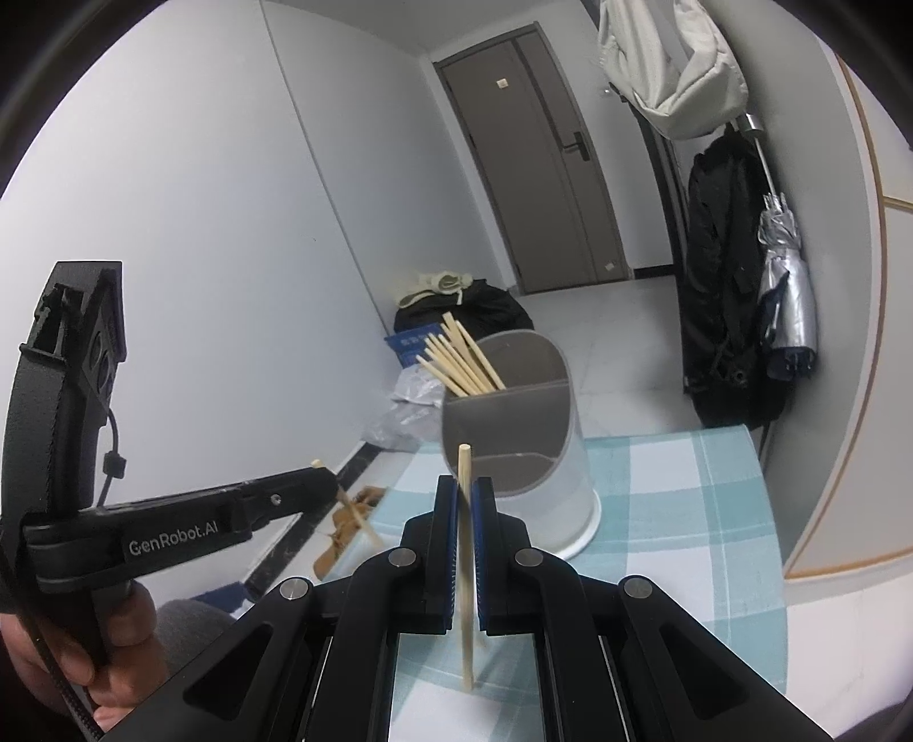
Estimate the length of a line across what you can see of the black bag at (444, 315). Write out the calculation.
Actual size ≈ 52.5 cm
Edges: (393, 326), (516, 301)
Apparent size = √((516 - 393)² + (326 - 301)²) = 126 px
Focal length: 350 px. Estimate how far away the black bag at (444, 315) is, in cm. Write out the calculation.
Depth = focal length × actual size / apparent size = 350 × 52.5 / 126 = 145.8 cm
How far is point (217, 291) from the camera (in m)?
0.83
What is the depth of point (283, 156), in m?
0.97
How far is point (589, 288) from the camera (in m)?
2.31
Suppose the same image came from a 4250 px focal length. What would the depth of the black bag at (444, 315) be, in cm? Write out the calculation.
Depth = focal length × actual size / apparent size = 4250 × 52.5 / 126 = 1770.8 cm
